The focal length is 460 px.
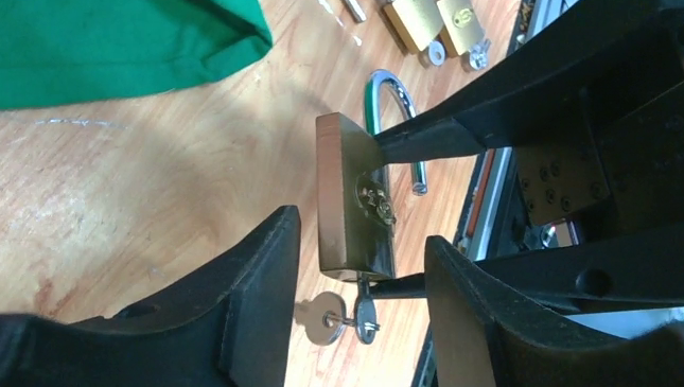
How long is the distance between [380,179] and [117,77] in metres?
0.12

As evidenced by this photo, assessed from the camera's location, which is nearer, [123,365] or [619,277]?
[123,365]

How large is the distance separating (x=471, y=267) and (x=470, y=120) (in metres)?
0.08

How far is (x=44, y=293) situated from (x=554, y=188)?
19.6 cm

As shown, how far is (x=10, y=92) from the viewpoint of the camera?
0.537ft

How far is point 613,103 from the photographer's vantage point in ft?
0.51

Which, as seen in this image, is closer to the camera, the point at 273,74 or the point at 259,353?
the point at 259,353

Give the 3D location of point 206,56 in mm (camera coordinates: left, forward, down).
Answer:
(63, 214, -64)

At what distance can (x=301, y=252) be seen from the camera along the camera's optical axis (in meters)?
0.24

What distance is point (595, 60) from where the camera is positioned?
13.9cm

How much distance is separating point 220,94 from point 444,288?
0.16 m

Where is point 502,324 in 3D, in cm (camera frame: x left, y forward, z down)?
(-2.6, 7.4, 2.1)

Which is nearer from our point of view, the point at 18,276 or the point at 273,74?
the point at 18,276

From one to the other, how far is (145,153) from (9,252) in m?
0.06

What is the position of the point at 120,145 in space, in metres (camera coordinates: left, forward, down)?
(0.090, 0.189, -0.019)

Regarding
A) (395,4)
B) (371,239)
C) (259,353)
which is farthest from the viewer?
(395,4)

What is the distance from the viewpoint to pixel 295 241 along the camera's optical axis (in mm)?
140

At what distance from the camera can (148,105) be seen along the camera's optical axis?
199 millimetres

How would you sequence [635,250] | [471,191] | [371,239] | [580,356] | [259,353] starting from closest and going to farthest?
1. [580,356]
2. [259,353]
3. [635,250]
4. [371,239]
5. [471,191]

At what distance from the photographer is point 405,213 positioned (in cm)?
30.5

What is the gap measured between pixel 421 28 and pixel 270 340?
273mm

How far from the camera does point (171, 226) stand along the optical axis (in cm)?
19.9

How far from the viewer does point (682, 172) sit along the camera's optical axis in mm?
127
